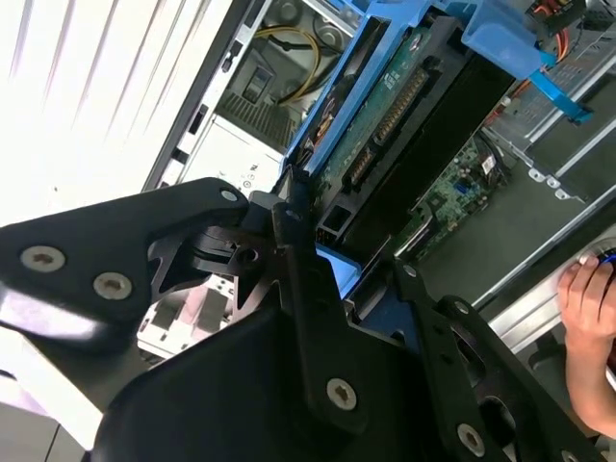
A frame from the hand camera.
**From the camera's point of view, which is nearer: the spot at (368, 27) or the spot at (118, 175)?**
The spot at (368, 27), I think.

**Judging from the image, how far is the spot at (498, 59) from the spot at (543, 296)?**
Looks like 24.5 inches.

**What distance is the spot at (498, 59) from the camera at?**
Depth: 3.9 inches.

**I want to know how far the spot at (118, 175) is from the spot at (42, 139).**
approx 4.0 inches

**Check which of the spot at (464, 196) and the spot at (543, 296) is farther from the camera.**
The spot at (543, 296), I'd say.

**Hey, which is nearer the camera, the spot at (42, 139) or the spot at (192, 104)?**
The spot at (192, 104).

